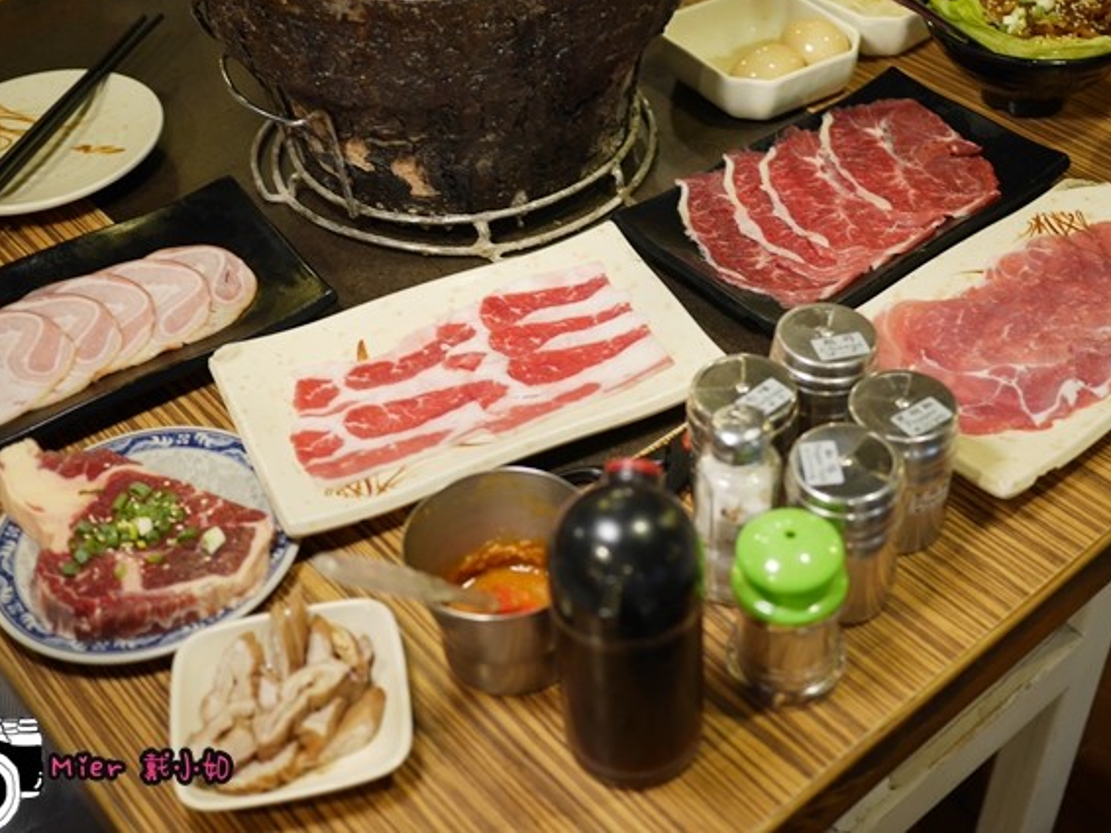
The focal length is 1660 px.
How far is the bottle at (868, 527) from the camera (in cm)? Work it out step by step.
Edges: (798, 437), (880, 613)
True size ~ 8.8 cm
Size in the image = sqrt((880 - 798)**2 + (613 - 437)**2) = 194 px
Depth = focal length * true size / size in the image = 1660 * 8.8 / 194 = 75.3 cm
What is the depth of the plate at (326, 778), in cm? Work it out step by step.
Edges: (167, 709), (413, 709)
True size ~ 10.6 cm
Size in the image = 413 - 167 = 246 px
Depth = focal length * true size / size in the image = 1660 * 10.6 / 246 = 71.5 cm
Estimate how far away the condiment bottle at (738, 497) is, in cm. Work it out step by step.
Edges: (743, 404), (723, 604)
True size ~ 9.1 cm
Size in the image = sqrt((743 - 723)**2 + (604 - 404)**2) = 201 px
Depth = focal length * true size / size in the image = 1660 * 9.1 / 201 = 75.2 cm
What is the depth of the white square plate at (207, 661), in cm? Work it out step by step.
Edges: (167, 709), (413, 709)
True size ~ 10.6 cm
Size in the image = 413 - 167 = 246 px
Depth = focal length * true size / size in the image = 1660 * 10.6 / 246 = 71.5 cm
